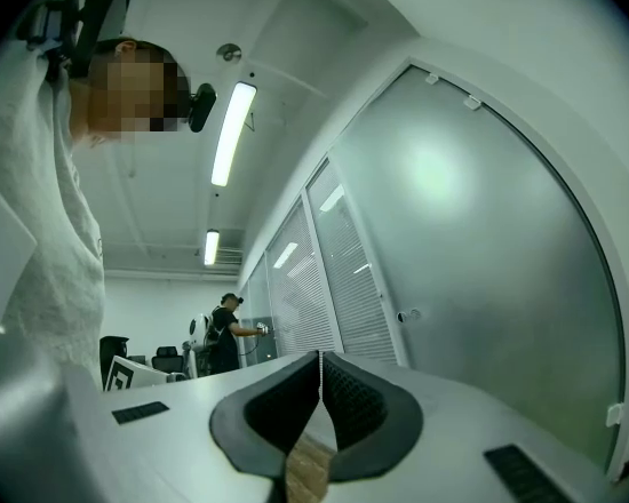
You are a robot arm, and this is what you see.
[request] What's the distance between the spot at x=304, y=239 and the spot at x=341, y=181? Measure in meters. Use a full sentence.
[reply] The spot at x=304, y=239 and the spot at x=341, y=181 are 0.60 meters apart.
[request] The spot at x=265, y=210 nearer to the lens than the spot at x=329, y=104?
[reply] No
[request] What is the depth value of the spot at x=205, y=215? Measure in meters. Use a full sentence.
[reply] The estimated depth of the spot at x=205, y=215 from the camera is 3.15 meters.
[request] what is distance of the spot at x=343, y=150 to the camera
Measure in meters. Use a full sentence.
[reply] From where the picture was taken, the spot at x=343, y=150 is about 1.13 meters away.
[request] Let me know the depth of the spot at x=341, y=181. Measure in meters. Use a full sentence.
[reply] From the viewpoint of this photo, the spot at x=341, y=181 is 1.13 meters away.
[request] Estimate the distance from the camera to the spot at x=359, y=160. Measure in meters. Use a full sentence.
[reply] The camera's distance to the spot at x=359, y=160 comes out to 1.00 meters.
